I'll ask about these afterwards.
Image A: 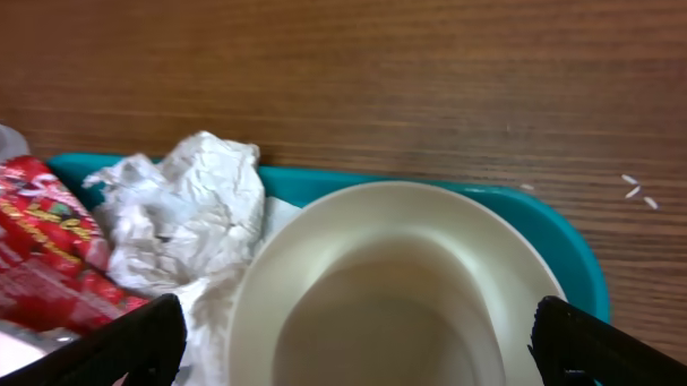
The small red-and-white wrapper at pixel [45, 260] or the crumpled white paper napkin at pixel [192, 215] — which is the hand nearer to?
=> crumpled white paper napkin
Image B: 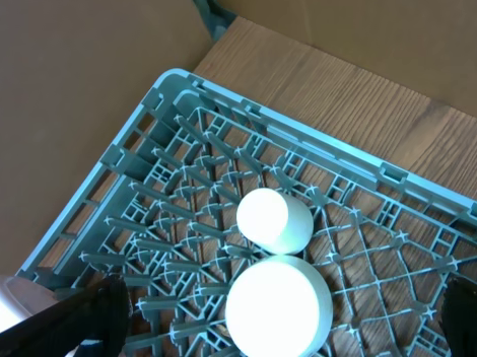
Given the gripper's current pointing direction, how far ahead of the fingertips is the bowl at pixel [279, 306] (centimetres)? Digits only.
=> 17.7
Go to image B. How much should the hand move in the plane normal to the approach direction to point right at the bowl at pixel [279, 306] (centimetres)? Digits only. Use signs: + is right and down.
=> -0.7, 19.3
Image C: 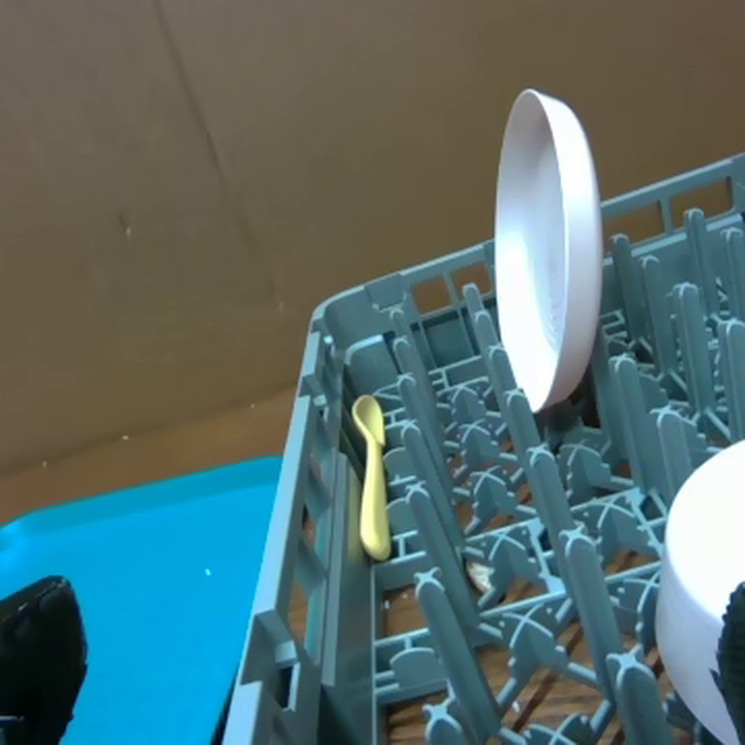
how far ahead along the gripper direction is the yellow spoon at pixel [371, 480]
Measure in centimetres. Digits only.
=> 26.7
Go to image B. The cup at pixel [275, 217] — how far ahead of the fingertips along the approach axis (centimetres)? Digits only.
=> 22.0
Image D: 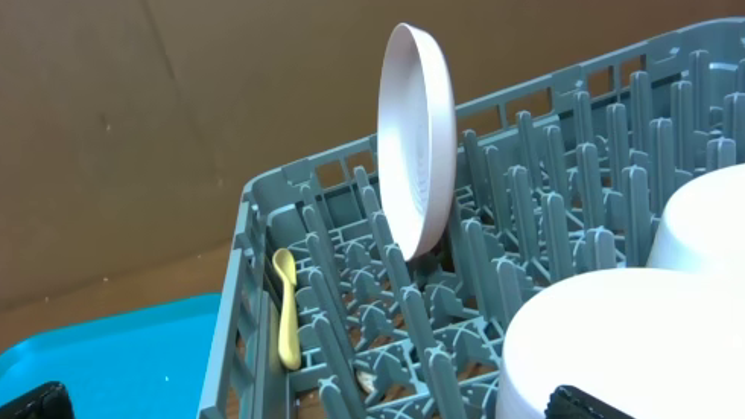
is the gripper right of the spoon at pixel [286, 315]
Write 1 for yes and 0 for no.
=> 1
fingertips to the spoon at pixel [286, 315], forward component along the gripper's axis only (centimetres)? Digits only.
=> 26.3
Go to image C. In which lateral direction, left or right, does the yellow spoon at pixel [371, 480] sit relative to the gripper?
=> left
